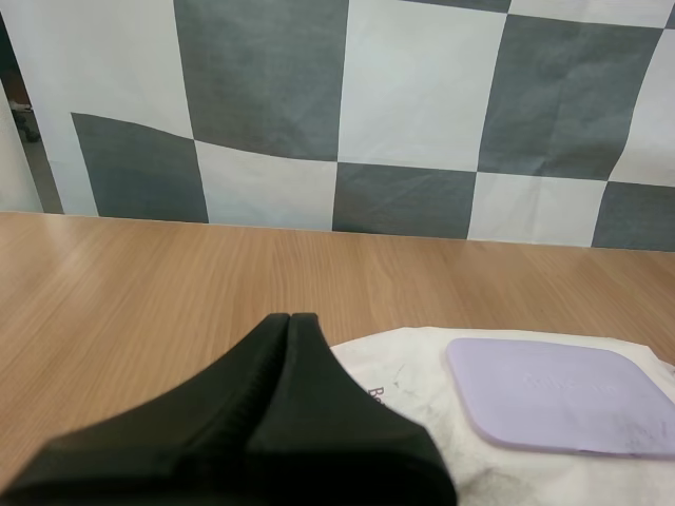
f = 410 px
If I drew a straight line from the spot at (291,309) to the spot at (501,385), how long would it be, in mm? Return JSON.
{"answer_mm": 192}
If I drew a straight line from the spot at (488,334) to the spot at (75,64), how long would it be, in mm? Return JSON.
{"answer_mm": 454}
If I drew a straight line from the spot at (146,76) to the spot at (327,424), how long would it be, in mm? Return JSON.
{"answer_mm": 437}
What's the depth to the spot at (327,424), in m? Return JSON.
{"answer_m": 0.063}
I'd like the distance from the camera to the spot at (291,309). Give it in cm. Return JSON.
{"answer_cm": 34.2}
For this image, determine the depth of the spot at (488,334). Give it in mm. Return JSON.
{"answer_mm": 240}
